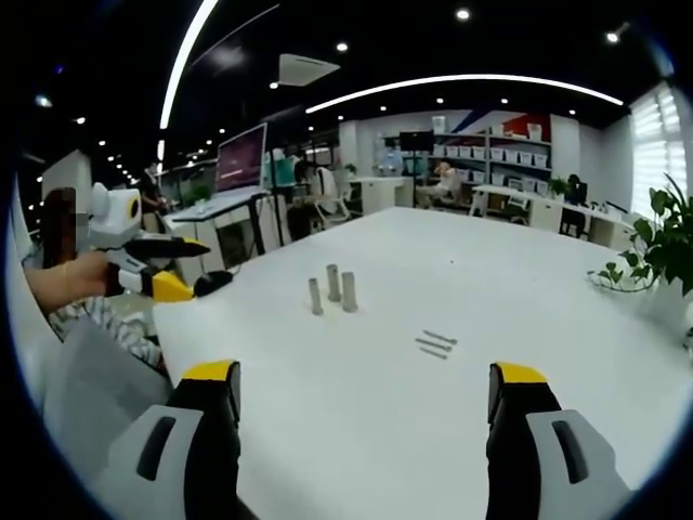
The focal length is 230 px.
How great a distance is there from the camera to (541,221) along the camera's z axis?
82.62 inches

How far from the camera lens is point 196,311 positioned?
386 millimetres

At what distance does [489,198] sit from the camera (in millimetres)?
4263

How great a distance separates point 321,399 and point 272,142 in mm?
2076

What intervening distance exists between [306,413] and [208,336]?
23.2cm

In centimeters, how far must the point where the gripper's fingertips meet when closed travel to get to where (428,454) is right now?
13.3

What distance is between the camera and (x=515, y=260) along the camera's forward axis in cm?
52.5

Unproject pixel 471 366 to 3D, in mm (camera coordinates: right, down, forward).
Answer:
(146, 130, 246)

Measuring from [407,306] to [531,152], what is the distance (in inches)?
211.15

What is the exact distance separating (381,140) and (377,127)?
835mm

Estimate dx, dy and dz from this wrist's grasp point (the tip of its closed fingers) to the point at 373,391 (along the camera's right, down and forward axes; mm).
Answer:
(14, 82, 107)

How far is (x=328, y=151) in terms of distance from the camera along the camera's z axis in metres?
6.20

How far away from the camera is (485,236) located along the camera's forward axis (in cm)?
71.9

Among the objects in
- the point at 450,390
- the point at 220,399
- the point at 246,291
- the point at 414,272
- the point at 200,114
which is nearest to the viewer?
the point at 220,399

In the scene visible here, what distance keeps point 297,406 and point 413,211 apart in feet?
3.47

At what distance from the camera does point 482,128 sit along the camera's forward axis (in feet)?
13.59

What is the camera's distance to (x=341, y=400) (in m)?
0.22

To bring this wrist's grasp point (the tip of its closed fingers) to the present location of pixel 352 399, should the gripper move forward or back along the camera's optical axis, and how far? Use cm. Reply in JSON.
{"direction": "forward", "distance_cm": 9.9}

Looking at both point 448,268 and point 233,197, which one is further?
point 233,197

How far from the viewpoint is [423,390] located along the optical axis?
0.742 ft

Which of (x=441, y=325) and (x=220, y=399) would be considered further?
(x=441, y=325)

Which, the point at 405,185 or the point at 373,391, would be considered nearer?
the point at 373,391

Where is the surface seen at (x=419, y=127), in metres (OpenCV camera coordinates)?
(1.590, -3.499, 4.948)

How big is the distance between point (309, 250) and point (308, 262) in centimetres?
8.8

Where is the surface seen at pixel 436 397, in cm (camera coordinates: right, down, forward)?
(8.9, 14.7, 21.5)

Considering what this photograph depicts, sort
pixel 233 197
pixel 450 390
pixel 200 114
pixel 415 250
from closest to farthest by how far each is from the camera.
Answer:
1. pixel 450 390
2. pixel 415 250
3. pixel 233 197
4. pixel 200 114

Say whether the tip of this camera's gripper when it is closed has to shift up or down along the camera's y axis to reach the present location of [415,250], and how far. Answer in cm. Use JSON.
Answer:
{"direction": "up", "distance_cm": 10.1}
